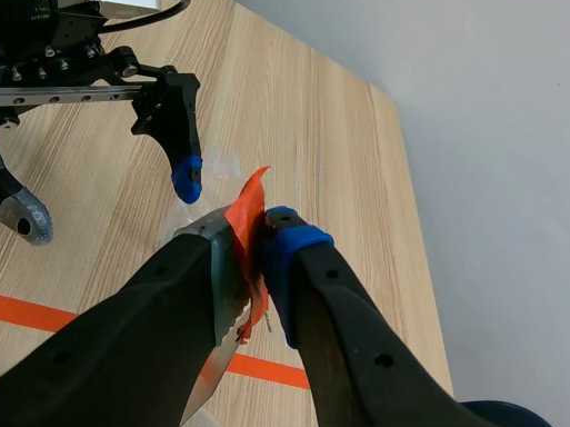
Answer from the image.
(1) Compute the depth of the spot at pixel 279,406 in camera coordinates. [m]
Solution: 0.434 m.
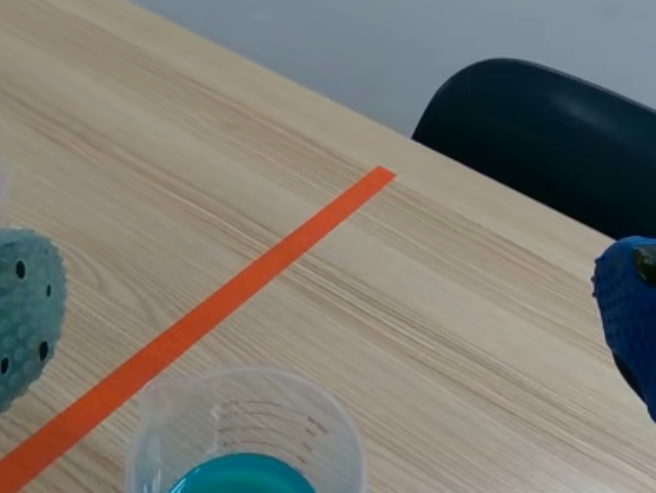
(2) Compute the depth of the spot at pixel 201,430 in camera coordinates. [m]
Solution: 0.302 m.
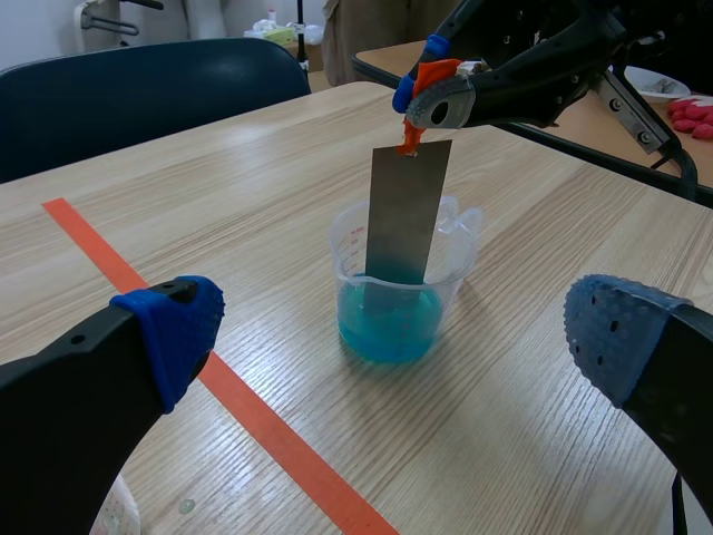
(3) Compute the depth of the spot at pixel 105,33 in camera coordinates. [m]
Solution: 1.855 m.
